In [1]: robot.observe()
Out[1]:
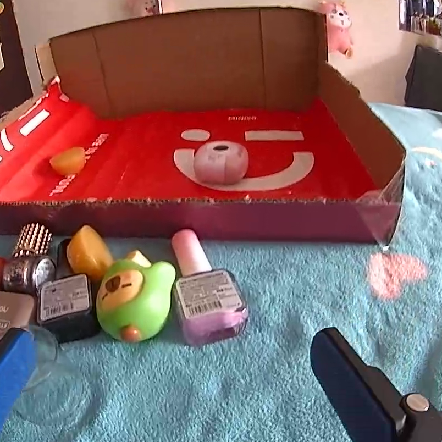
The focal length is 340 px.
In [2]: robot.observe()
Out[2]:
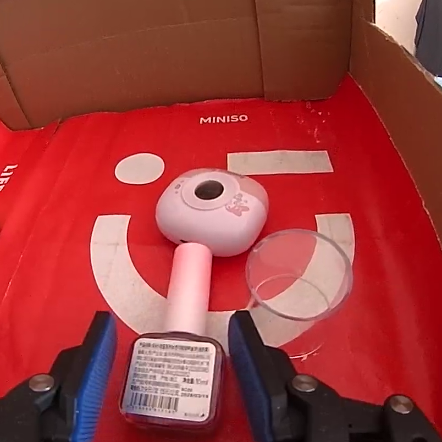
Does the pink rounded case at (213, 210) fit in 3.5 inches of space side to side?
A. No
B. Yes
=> B
